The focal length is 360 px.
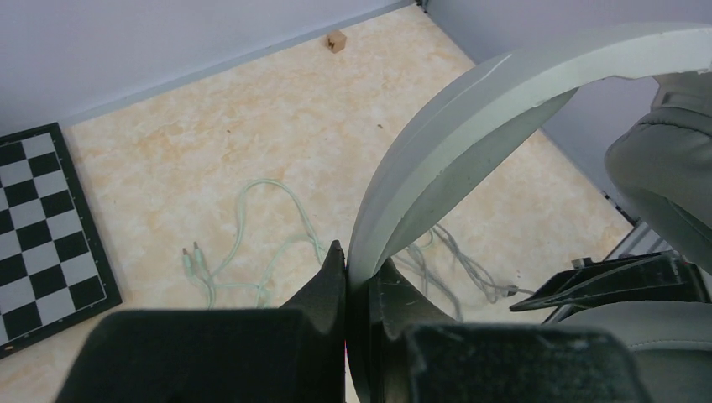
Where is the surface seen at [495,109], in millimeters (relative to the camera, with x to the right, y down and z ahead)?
(31, -21, 84)

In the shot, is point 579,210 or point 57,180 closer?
point 57,180

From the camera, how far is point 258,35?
715 mm

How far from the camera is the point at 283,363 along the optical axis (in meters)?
0.03

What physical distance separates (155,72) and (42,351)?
460 mm

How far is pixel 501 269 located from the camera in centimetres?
62.5

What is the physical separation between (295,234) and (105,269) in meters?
0.26

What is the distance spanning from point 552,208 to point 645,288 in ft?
1.50

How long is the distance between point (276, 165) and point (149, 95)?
0.26 m

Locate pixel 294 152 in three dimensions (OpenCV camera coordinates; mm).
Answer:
(-120, -87, 646)

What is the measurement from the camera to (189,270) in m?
0.53

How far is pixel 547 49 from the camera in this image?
0.09 meters

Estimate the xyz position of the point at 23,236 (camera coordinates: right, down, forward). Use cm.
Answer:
(-45.9, 4.7, 48.6)

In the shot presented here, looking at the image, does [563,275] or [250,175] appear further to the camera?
[250,175]

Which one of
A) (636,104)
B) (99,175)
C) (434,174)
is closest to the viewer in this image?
(434,174)

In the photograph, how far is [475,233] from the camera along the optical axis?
64.6 centimetres

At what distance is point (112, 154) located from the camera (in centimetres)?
58.0

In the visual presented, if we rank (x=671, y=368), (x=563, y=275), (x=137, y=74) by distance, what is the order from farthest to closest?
(x=137, y=74), (x=563, y=275), (x=671, y=368)

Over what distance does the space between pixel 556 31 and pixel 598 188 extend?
332 millimetres

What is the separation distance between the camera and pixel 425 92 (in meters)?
0.77

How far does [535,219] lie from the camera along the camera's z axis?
2.242 feet

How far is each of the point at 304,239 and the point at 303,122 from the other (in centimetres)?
23.0

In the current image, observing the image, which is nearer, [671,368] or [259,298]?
[671,368]
